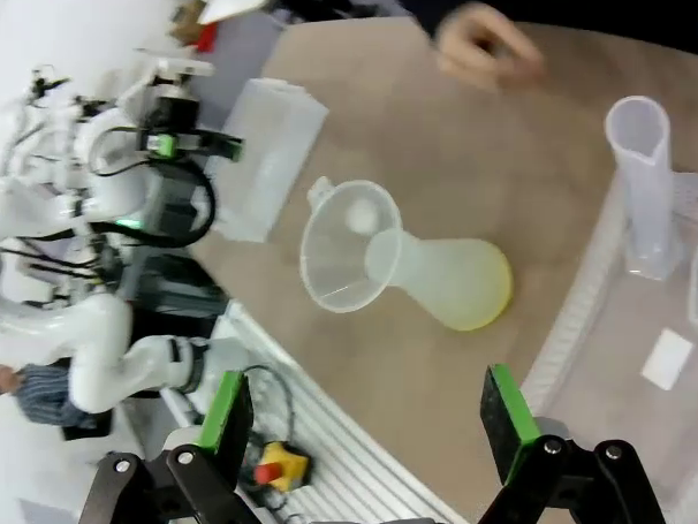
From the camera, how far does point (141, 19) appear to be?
3.460 meters

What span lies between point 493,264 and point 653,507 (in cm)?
36.3

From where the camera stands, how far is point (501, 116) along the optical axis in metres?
0.476

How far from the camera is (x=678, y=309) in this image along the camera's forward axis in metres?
0.304

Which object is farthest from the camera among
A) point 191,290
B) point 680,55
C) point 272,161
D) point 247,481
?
point 191,290

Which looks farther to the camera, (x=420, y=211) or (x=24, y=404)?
(x=24, y=404)

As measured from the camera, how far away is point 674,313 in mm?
307

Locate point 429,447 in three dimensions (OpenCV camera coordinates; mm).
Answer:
(95, 220, 454)

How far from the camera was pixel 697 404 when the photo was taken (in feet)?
0.889

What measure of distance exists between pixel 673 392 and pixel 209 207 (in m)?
0.692

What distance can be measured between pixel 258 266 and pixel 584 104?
592mm

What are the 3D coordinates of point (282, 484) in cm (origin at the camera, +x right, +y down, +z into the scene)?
(-12.7, 42.4, 70.8)

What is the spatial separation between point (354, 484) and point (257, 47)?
10.798ft

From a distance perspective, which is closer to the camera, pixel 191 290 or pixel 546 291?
pixel 546 291

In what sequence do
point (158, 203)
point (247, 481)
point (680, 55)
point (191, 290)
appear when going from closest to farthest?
point (680, 55) < point (247, 481) < point (158, 203) < point (191, 290)

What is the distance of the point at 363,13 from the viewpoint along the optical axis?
199.1cm

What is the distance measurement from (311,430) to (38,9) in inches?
176.10

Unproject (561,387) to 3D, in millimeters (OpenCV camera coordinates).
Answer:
(216, 127, 370)

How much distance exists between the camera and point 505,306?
43.0 centimetres

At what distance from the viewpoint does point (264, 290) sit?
723mm

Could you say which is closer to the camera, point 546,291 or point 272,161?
point 546,291

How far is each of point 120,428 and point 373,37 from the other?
3.385 meters

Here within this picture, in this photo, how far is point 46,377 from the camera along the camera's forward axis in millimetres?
1911
